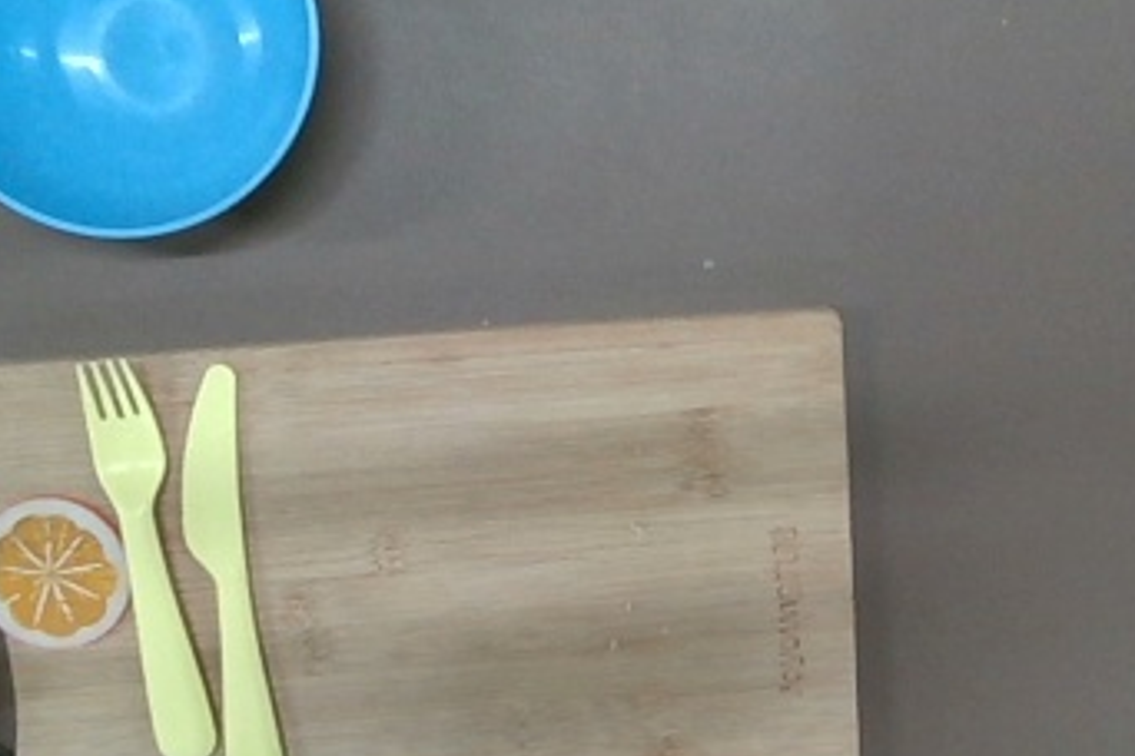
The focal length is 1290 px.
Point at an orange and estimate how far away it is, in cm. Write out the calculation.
Pixel: (54, 585)
Edges: (51, 499), (51, 644)
Size in the image = 644 - 499 = 145 px
Actual size ≈ 5.6 cm
Distance from the camera = focal length × actual size / size in the image = 1290 × 5.6 / 145 = 49.8 cm
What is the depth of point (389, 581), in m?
0.49
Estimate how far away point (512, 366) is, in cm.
48.5
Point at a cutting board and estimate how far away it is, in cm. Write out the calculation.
Pixel: (555, 552)
Edges: (10, 659), (851, 603)
Size in the image = √((851 - 10)² + (659 - 603)²) = 843 px
Actual size ≈ 32.3 cm
Distance from the camera = focal length × actual size / size in the image = 1290 × 32.3 / 843 = 49.4 cm
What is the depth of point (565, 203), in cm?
49.1
